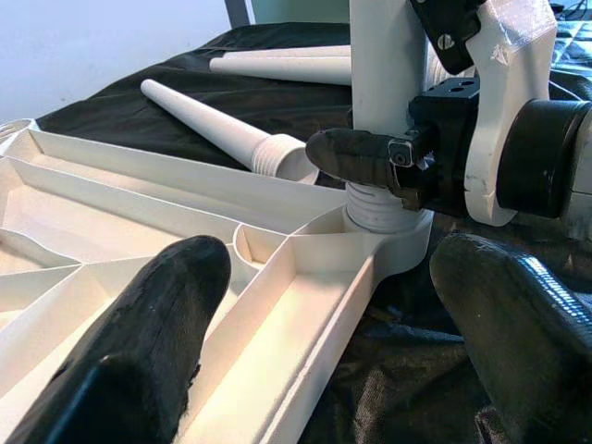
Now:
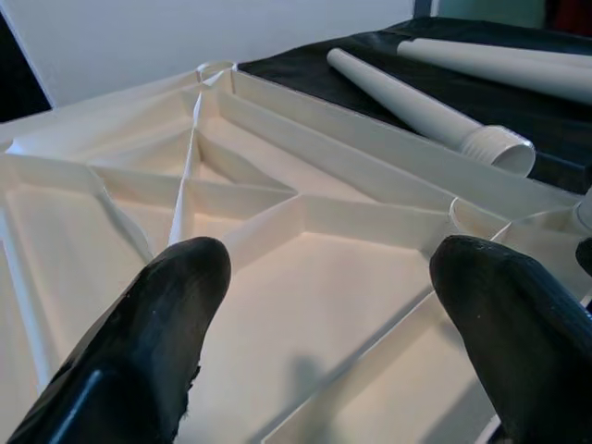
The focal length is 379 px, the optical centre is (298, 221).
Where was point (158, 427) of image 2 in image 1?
on the gripper
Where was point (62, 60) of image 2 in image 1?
out of view
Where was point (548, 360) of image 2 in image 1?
on the gripper
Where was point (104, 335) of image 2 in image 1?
on the gripper
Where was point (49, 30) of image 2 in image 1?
out of view
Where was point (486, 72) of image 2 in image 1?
[290, 74]
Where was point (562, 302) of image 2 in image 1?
on the gripper
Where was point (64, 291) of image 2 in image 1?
out of view
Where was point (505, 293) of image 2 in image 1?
on the gripper
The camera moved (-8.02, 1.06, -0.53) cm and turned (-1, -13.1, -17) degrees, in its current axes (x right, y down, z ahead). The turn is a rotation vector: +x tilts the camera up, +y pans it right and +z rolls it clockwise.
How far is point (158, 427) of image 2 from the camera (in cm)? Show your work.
Match in image 1: it moves with the camera, so can't triangulate
Estimated depth ≈ 6.4 cm
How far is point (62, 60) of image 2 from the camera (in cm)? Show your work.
Match in image 1: out of view, so can't triangulate
Estimated depth ≈ 48.0 cm
